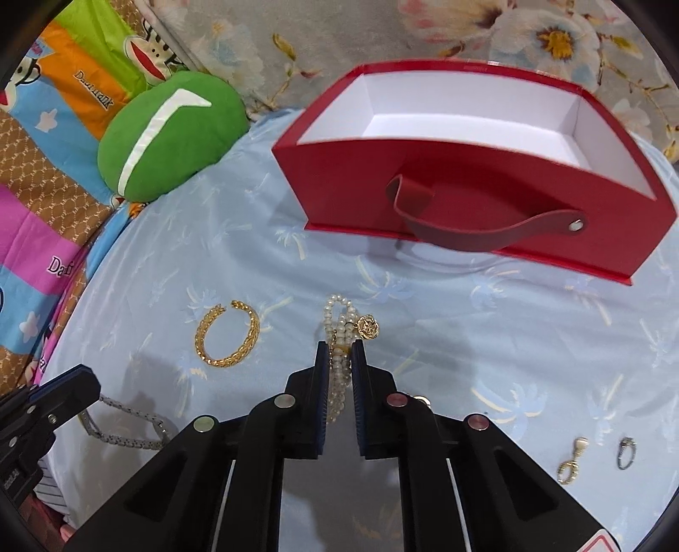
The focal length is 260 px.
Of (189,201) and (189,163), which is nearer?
(189,201)

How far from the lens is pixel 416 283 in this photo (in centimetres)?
18.4

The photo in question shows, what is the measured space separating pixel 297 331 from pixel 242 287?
74 millimetres

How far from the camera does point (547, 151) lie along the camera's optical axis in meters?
0.219

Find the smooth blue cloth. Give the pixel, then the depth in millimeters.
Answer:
[425, 323], 165 millimeters

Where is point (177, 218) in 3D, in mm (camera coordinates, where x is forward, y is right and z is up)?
(343, -254, 103)

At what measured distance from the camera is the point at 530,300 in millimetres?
152

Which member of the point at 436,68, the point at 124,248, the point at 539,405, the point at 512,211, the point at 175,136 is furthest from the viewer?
the point at 175,136

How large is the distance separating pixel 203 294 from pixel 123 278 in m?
0.207

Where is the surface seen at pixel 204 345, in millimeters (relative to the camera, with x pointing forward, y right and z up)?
(194, -113, -50)

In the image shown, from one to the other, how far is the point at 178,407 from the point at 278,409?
0.155 meters

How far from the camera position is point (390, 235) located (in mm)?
215

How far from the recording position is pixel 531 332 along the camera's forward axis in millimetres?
140

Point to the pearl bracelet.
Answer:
[340,336]

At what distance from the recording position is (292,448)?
65 millimetres

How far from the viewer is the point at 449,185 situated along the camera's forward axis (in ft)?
0.496

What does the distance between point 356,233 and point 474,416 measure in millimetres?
182

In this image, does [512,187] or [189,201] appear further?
[189,201]

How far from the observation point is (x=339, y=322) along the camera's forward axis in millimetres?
156
